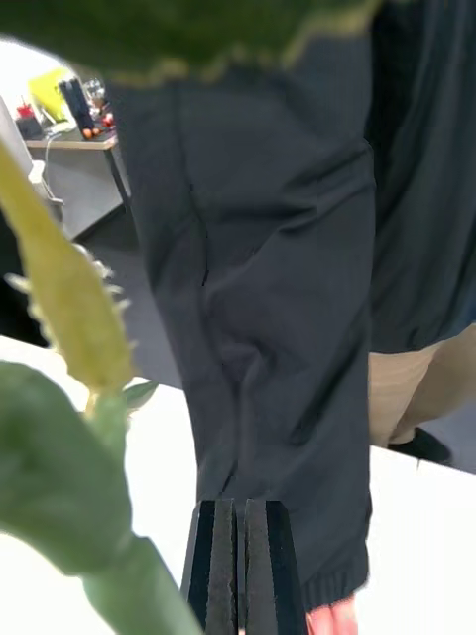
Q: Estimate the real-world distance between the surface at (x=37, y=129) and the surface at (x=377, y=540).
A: 2.29 m.
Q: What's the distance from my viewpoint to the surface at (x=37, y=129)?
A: 1.97 m.
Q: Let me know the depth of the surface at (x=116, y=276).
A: 2.17 m.
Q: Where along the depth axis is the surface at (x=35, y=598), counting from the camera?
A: 0.40 m.
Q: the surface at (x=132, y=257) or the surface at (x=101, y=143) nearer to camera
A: The surface at (x=101, y=143).
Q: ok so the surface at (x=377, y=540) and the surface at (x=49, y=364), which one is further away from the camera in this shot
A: The surface at (x=49, y=364).
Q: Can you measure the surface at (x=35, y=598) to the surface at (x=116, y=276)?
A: 1.89 m.
